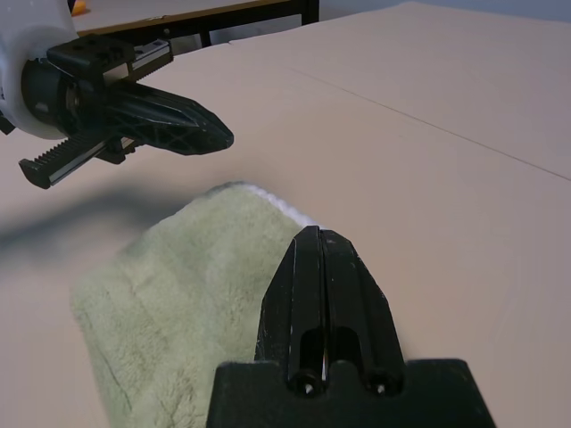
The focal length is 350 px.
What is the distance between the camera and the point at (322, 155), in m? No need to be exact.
0.33
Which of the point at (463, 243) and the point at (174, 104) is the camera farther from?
point at (463, 243)
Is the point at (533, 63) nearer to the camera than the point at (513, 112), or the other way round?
point at (513, 112)
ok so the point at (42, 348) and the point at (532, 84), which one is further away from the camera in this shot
point at (532, 84)
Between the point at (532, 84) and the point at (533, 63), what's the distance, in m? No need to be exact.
0.09
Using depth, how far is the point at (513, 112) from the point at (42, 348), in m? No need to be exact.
0.47
